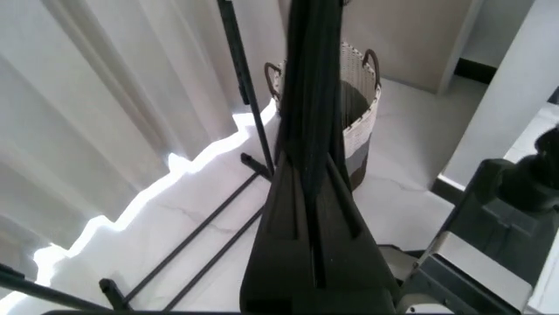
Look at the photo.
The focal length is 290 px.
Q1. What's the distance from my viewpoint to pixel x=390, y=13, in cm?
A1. 137

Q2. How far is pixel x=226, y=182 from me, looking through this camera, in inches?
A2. 50

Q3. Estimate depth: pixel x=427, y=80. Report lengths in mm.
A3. 1455

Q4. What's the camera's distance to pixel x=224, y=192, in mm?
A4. 1231

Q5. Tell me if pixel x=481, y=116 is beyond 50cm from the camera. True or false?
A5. True.

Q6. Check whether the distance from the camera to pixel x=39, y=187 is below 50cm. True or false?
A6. False.

